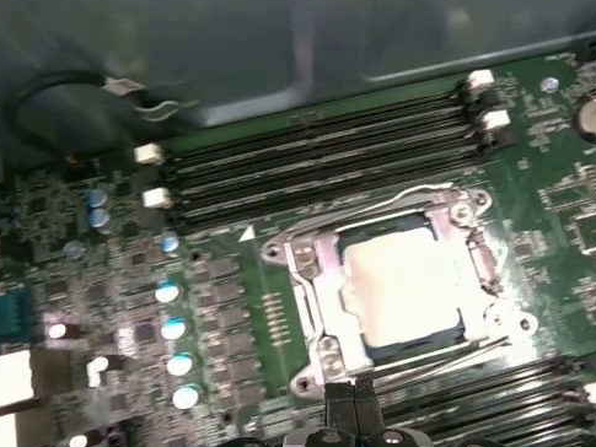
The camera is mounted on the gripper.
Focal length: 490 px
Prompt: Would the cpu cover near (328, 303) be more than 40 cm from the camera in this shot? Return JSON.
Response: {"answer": false}

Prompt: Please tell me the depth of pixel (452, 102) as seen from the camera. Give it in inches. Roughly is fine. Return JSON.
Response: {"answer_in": 9}

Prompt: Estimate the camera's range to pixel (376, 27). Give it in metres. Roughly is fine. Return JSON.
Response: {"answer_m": 0.18}

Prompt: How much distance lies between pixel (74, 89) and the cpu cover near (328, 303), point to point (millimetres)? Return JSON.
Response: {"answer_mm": 124}

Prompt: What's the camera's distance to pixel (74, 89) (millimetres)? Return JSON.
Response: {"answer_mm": 176}

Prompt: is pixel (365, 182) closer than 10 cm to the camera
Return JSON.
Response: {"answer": false}

